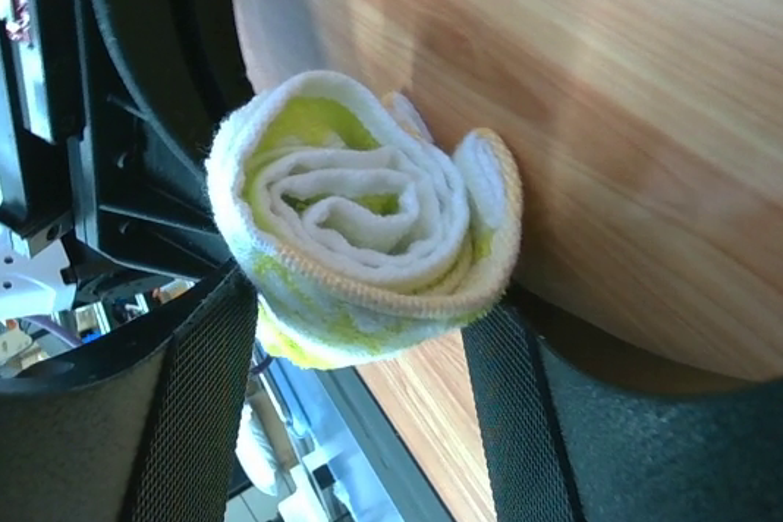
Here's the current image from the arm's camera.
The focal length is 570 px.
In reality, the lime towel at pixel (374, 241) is 2.2 inches wide.
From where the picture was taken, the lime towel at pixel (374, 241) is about 4.3 inches away.
